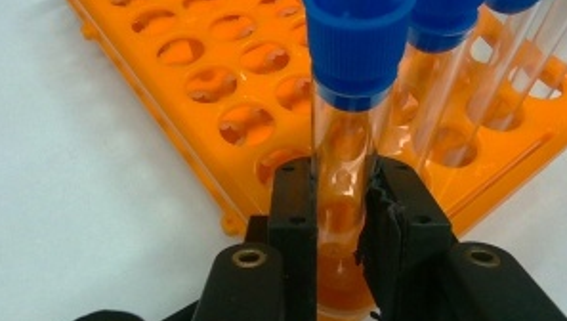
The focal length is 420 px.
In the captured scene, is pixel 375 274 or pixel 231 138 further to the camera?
pixel 231 138

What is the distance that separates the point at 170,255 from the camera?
0.534 ft

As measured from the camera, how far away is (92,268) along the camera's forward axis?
0.161 m

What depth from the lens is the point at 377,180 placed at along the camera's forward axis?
3.64 inches

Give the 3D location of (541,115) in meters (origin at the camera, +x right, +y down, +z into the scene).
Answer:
(0.083, -0.015, 0.130)

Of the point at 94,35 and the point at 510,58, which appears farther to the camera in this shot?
the point at 94,35

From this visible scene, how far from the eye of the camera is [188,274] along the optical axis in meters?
0.158

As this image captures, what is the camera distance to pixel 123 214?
0.175 metres

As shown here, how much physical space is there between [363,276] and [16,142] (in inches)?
7.16

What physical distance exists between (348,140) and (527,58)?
0.255ft

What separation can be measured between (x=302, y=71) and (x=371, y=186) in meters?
0.070

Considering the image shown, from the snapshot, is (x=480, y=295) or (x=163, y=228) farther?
(x=163, y=228)

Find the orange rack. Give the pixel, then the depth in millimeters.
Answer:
(186,56), 161 millimeters

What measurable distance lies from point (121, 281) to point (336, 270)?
0.098 metres

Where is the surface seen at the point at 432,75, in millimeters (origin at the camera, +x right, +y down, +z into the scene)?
(27, -15, 75)

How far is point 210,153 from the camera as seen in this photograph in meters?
0.130

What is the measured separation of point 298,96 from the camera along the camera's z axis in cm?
14.5

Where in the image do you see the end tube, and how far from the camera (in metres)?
[356, 37], 0.054 metres

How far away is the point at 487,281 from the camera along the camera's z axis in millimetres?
64
